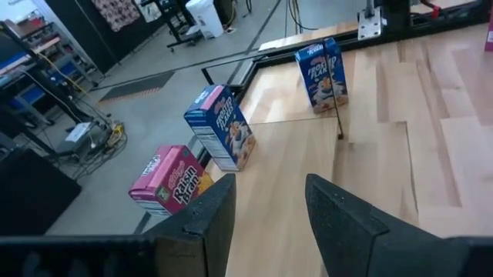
[request] Must the jaws be moved left so they line up with the blue cereal box near (214, 118)?
[reply] Yes
[request] What's the fingertip-to-target distance if the target is the pink Raisin Bran cereal box near (173, 181) (millimeters)? Digits only.
[reply] 189
[request] Estimate the camera's range to the blue cereal box near (214, 118). Measure in millimeters. Digits only.
[reply] 346
